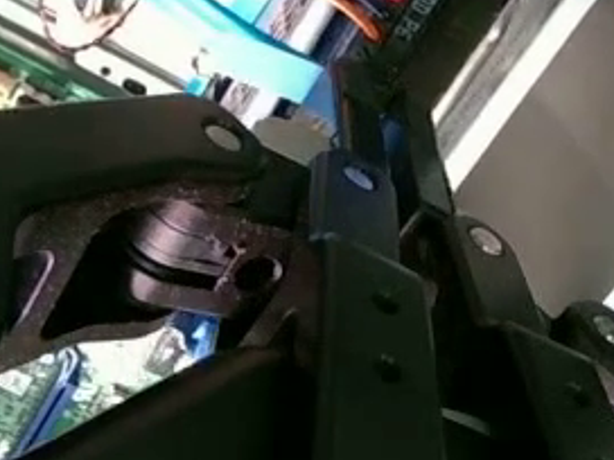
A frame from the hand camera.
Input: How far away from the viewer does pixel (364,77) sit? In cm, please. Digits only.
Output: 15.7
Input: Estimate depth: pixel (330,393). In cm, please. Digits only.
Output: 8.0
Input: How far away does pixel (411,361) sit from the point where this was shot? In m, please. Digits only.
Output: 0.088
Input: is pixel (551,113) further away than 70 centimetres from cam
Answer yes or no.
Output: no
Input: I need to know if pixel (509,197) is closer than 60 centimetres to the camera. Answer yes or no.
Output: yes
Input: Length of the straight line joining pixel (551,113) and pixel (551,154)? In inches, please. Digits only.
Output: 0.7
